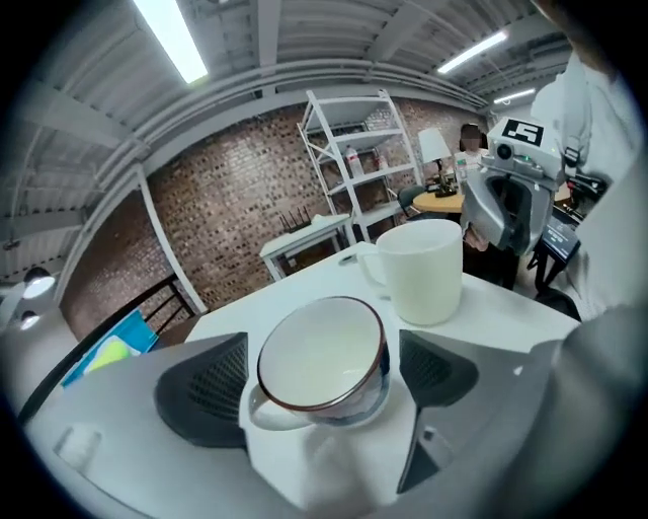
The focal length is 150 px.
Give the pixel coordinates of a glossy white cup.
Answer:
[319,360]

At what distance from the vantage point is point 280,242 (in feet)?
4.191

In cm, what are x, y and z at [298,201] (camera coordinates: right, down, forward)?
(-33.4, -72.2, 186.2)

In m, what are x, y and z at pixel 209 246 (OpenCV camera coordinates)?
(-1.483, -0.141, 1.690)

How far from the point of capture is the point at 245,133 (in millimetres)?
1483

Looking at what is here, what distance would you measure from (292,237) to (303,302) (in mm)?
1046

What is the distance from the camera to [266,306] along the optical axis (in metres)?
0.333

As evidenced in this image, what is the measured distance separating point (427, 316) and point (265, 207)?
6.457 ft

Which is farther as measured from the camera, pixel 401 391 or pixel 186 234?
pixel 186 234

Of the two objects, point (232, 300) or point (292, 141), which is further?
point (232, 300)

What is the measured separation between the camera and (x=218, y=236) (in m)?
1.698

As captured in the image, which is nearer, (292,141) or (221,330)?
(221,330)

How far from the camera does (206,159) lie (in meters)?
1.428

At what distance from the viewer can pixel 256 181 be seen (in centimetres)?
167.7

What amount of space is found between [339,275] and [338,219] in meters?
0.977

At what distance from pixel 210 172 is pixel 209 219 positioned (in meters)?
0.590

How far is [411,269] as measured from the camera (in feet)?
0.416

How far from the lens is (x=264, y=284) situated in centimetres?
200.0
